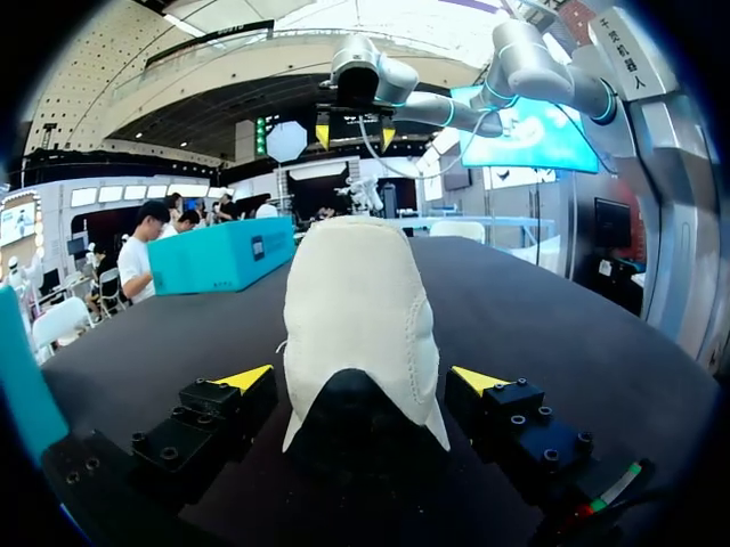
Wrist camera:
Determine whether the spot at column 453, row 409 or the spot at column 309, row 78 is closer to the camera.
The spot at column 453, row 409, it seems.
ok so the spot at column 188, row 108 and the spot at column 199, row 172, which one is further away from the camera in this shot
Looks like the spot at column 199, row 172.
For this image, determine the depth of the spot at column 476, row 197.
Close to 14.9 feet.
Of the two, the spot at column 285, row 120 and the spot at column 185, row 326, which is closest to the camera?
The spot at column 185, row 326, it seems.
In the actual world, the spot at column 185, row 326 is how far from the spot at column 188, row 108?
Roughly 24.0 feet in a straight line.
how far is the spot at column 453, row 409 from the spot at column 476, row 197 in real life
My estimate is 17.6 feet.
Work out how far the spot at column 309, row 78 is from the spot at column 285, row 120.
It comes to 5.3 feet.
